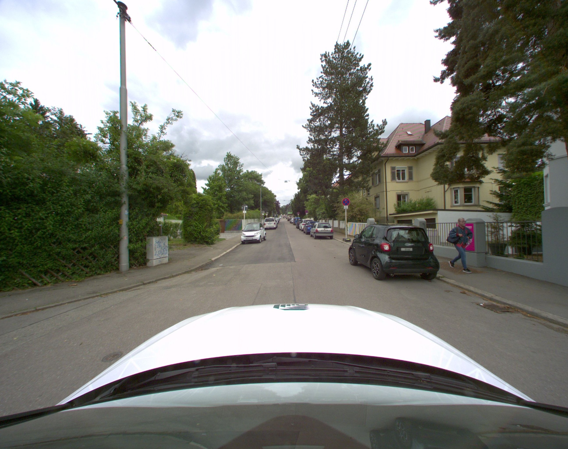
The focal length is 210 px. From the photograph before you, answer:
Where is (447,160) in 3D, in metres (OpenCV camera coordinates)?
(6.21, -2.42, 8.26)

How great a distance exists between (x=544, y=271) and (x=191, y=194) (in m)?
12.0

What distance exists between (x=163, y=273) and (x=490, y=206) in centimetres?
2908

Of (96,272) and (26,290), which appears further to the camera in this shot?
(96,272)

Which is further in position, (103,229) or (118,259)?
(118,259)

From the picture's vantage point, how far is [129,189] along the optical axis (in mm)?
7259

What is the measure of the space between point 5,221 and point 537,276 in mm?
12883

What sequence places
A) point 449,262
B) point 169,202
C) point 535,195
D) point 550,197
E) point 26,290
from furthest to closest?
point 535,195 → point 550,197 → point 169,202 → point 449,262 → point 26,290

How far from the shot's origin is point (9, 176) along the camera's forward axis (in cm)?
500

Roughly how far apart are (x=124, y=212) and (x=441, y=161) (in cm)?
1183

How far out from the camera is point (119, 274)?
6.60 m

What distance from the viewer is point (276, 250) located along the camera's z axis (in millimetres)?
11418

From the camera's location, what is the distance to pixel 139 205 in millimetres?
7723

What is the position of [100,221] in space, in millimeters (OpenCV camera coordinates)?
(-5759, -63, 6539)

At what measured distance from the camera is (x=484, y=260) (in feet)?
21.8

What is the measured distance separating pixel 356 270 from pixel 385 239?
1581mm

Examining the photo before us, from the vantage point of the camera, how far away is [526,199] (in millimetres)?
14712

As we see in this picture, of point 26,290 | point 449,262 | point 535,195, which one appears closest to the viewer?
point 26,290

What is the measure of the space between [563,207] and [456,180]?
17.3ft

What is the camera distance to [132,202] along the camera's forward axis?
755 centimetres

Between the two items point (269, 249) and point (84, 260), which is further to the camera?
point (269, 249)

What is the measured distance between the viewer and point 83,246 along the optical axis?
647 centimetres

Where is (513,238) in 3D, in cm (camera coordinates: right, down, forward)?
(965, 64, 908)
